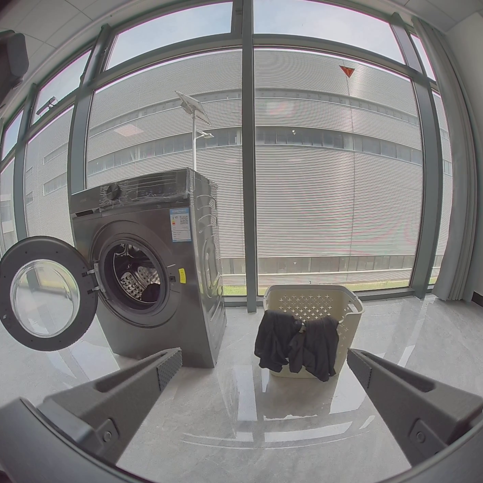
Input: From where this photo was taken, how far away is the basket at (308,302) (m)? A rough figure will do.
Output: 0.82 m, roughly.
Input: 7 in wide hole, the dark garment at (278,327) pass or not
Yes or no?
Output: Yes
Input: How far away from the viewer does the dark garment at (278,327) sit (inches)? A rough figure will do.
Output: About 22 in from the camera.
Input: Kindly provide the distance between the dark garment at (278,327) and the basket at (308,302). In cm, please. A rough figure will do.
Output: 30 cm
